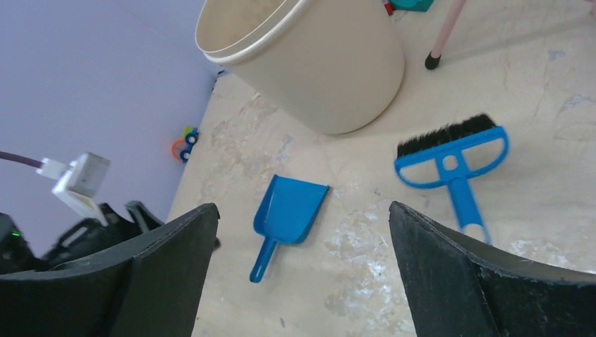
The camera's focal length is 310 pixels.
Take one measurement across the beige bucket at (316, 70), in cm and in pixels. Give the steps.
Real span ≈ 26.2 cm
Opposite edges: (223, 67), (405, 67)
Apparent span = 405 − 223 = 182 px
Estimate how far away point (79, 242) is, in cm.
29.6
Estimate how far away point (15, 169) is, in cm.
59.8
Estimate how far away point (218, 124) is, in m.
0.787
